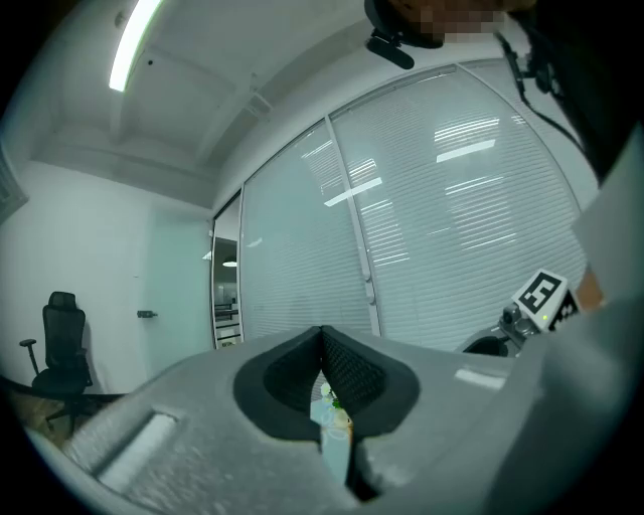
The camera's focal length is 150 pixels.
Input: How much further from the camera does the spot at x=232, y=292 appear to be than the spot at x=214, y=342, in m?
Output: Approx. 0.544 m.
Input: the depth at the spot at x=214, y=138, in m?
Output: Approx. 1.657 m.
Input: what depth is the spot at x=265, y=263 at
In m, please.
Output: Approx. 1.054 m.
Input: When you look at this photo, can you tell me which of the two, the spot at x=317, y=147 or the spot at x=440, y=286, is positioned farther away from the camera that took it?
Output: The spot at x=317, y=147.
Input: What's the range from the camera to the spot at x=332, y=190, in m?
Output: Approx. 0.820 m.
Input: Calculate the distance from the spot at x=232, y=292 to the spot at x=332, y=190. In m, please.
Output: Approx. 2.166 m.
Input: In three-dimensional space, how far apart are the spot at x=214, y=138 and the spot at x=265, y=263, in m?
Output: Approx. 2.241 m.
